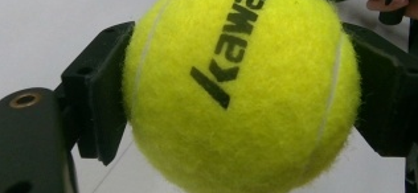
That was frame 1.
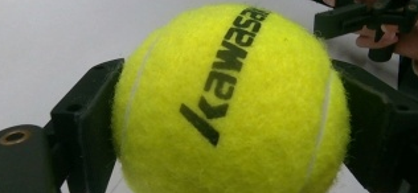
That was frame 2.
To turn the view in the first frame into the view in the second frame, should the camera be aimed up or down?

Up.

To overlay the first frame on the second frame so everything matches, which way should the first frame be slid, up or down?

Down.

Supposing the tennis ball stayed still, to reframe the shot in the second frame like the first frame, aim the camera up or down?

Down.

